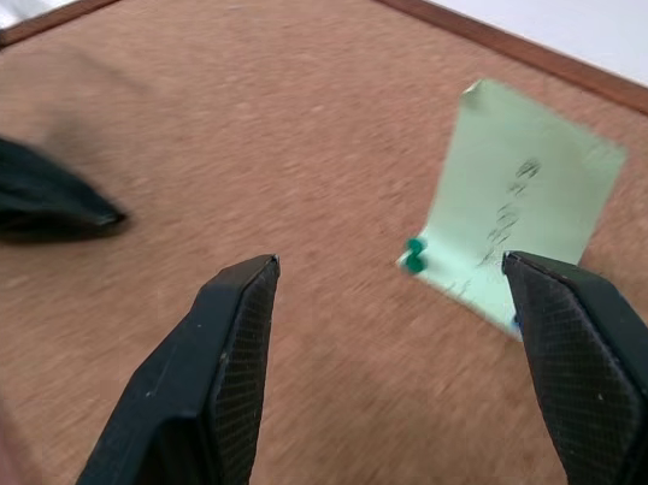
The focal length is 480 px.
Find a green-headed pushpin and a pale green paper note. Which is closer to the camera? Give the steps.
Green-headed pushpin: pixel (416, 244), depth ≈ 15.8 cm
Pale green paper note: pixel (525, 183), depth ≈ 13.6 cm
Depths: 13.6 < 15.8
Closer: pale green paper note
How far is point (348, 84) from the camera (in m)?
0.233
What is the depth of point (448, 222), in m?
0.162
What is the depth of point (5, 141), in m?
0.182
